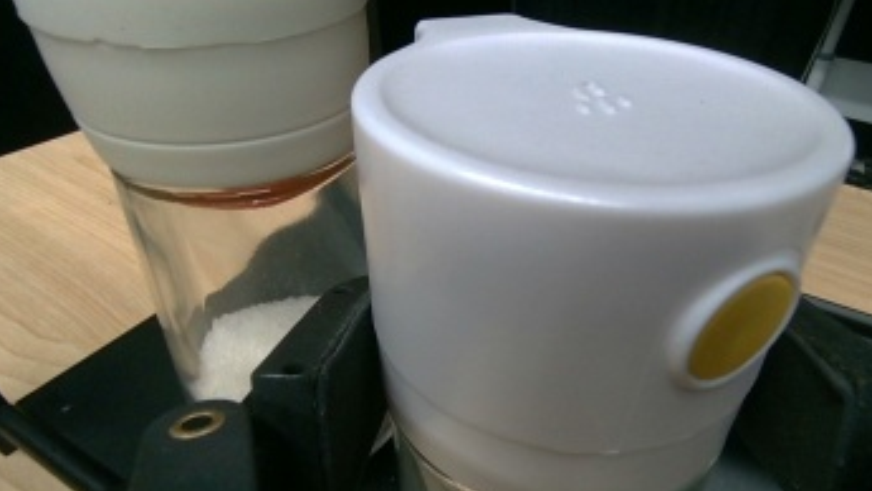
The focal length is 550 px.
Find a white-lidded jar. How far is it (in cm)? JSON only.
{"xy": [208, 62], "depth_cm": 8.6}
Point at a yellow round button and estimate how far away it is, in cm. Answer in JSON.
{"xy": [741, 330], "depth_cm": 4.8}
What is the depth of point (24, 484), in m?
0.17
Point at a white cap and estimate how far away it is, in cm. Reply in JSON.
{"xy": [617, 231], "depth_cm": 4.0}
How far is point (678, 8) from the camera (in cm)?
174.0
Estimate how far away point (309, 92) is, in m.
0.10
